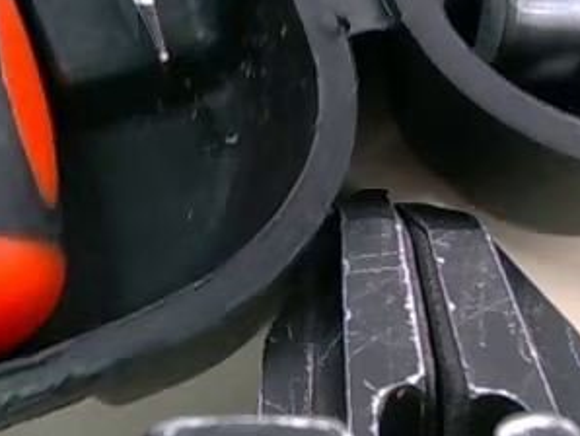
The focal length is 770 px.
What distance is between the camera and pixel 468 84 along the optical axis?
0.308 ft

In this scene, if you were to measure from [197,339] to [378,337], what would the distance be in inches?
0.78

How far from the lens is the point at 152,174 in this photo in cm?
11.4

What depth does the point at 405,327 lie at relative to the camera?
0.218 feet

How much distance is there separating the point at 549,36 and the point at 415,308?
0.171 ft

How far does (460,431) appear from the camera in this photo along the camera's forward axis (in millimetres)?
63

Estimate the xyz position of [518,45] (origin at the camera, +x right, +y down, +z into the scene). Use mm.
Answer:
(31, -24, 103)

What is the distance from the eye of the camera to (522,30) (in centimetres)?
10.2

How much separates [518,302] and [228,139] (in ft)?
0.17

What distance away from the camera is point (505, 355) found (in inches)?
2.53

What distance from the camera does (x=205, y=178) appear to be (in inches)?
4.34

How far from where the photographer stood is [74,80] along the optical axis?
113 millimetres

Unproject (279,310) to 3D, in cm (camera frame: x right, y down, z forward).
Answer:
(-0.1, 0.9, 7.7)

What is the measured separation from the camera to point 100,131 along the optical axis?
118 mm

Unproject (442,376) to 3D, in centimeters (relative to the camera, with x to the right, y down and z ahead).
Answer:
(1.3, 1.3, 6.5)

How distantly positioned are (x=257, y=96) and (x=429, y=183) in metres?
0.03

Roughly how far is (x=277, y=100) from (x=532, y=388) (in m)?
0.05
